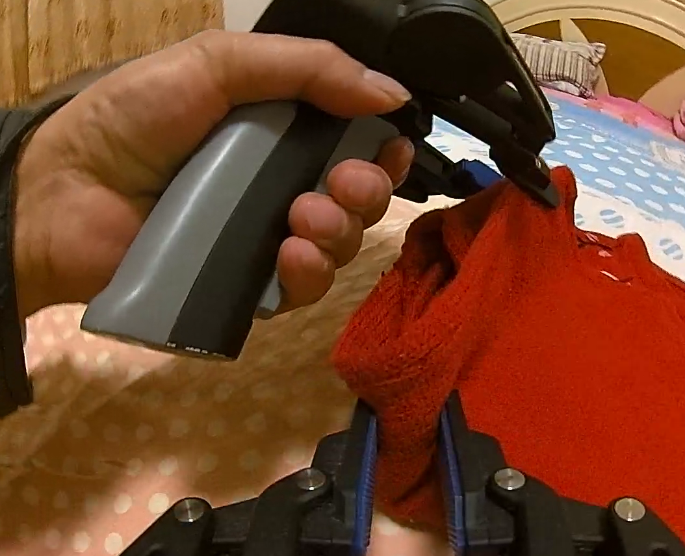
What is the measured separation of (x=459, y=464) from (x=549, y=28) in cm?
185.3

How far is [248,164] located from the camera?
104 millimetres

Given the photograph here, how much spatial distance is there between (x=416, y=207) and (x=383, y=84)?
230 mm

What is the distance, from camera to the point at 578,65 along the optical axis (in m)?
1.152

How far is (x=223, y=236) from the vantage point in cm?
9.9

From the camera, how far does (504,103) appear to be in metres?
0.142

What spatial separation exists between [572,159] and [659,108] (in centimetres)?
120.9

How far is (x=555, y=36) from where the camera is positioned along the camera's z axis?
1305mm

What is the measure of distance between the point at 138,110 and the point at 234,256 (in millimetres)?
48

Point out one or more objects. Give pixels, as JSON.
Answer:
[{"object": "red knit sweater", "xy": [626, 371]}]

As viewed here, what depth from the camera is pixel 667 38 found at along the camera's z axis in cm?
95.1

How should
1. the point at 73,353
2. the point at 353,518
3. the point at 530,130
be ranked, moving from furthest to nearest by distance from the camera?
1. the point at 73,353
2. the point at 530,130
3. the point at 353,518

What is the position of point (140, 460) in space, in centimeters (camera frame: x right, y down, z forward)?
(-9.2, 7.7, 14.7)

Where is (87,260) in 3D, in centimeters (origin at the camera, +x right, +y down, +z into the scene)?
(-6.2, -0.5, 8.2)

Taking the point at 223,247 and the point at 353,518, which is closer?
the point at 353,518

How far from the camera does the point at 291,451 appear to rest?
0.502ft

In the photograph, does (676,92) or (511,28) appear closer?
(676,92)

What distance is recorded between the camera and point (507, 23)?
4.684ft
